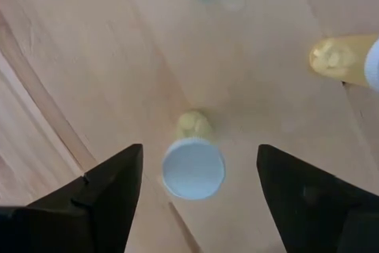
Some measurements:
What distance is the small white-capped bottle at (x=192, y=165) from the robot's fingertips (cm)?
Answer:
0.7 centimetres
